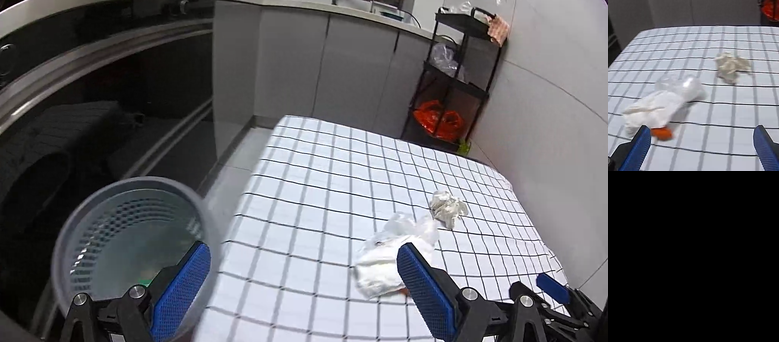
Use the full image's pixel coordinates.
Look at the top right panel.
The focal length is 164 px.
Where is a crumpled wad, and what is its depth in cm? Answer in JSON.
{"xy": [732, 66], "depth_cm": 30.5}
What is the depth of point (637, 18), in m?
1.030
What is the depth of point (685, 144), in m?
0.234
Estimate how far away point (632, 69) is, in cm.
40.2
